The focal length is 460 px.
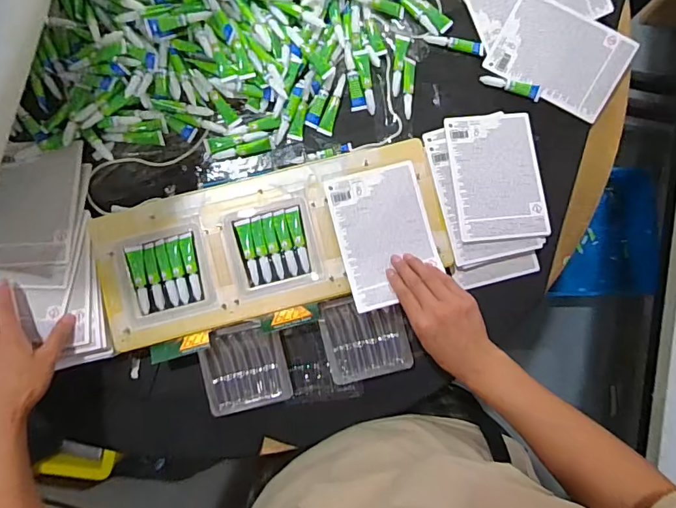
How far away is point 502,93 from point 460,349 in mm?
358

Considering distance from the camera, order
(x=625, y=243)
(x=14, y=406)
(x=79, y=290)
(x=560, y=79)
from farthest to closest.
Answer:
(x=625, y=243) → (x=560, y=79) → (x=79, y=290) → (x=14, y=406)

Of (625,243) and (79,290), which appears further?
(625,243)

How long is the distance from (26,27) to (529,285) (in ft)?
2.168

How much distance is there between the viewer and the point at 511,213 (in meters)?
0.587

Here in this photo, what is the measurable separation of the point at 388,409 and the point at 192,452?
449mm

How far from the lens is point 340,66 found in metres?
0.612

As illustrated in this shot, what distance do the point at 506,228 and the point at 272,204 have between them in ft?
0.979

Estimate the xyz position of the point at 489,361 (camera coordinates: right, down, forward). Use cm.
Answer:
(16.3, 11.5, 49.1)

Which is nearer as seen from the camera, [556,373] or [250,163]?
[250,163]

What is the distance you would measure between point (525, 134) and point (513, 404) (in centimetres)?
35.2

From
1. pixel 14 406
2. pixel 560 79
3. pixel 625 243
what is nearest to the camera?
pixel 14 406

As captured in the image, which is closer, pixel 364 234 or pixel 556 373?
pixel 364 234

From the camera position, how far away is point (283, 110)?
0.602m

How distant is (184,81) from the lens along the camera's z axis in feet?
1.922

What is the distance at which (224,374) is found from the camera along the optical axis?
577mm

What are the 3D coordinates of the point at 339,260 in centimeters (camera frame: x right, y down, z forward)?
(0.2, 0.8, 56.3)

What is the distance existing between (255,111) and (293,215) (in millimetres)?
155

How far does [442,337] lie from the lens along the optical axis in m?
0.486

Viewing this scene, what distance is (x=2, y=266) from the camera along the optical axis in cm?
54.7

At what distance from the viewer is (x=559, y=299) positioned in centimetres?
137.2

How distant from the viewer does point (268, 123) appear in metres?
0.605

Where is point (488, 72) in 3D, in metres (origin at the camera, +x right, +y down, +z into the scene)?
(0.204, -0.246, 0.621)
